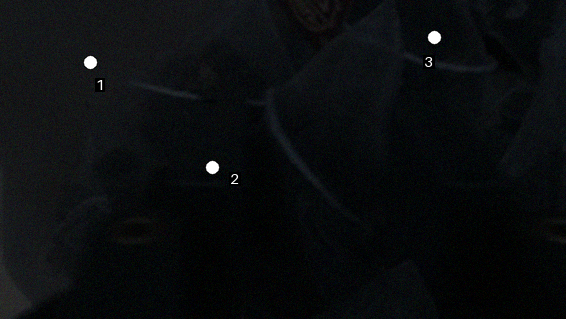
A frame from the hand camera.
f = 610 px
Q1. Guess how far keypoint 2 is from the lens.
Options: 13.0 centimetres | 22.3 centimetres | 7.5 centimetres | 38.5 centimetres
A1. 7.5 centimetres

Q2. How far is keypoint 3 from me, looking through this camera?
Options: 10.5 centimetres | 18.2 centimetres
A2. 10.5 centimetres

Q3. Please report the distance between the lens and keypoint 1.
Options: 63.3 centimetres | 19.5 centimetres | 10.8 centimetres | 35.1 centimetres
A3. 10.8 centimetres

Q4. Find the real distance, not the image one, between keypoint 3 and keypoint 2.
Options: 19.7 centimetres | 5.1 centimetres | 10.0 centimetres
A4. 5.1 centimetres

